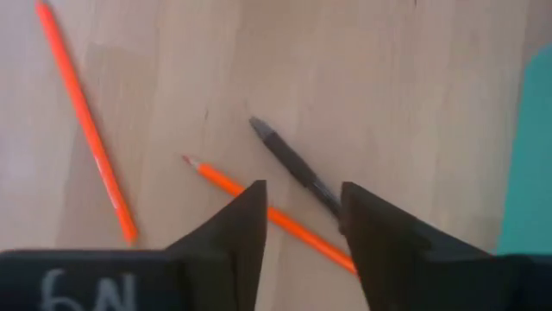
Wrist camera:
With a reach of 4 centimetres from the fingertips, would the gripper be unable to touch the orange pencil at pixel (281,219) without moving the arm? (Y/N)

Y

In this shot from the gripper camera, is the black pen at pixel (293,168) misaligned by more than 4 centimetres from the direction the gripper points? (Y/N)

N

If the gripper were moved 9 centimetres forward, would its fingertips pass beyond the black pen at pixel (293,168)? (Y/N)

Y

